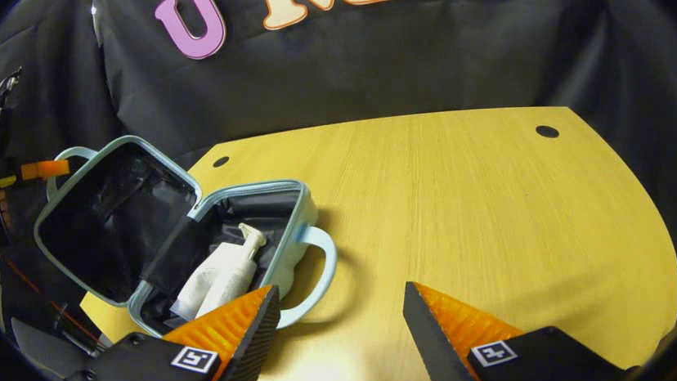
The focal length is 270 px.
Input: How far does the camera sit from the suitcase at <298, 209> in inches? Return JSON.
Output: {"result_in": 13.5}
Input: Am I right that the table at <486, 209> is closer to the camera than the spot at pixel <384, 131>, or not? Return JSON.
Output: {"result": true}
Input: Find which of the spot at pixel <181, 239> and the spot at pixel <340, 122> lies farther from the camera. Return JSON.
Output: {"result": "spot at pixel <340, 122>"}
Input: Say the depth of the spot at pixel <290, 332>. Answer in inches. Return JSON.
Output: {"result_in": 10.8}
Input: Let me know whether the spot at pixel <325, 208> is farther from the camera than 30 inches. Return JSON.
Output: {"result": false}
